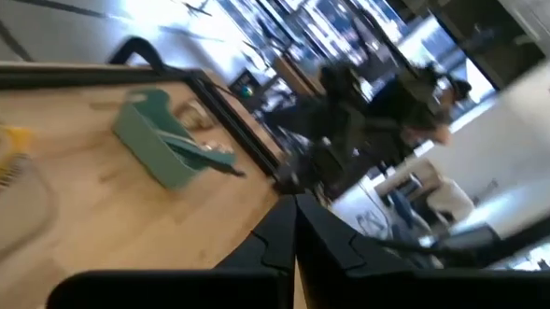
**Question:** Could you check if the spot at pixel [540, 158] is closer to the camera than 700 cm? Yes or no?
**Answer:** yes

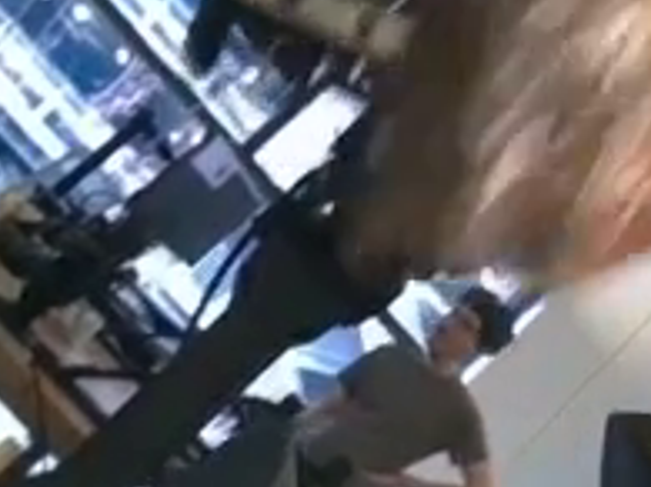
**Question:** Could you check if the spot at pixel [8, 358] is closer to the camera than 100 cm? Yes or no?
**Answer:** no

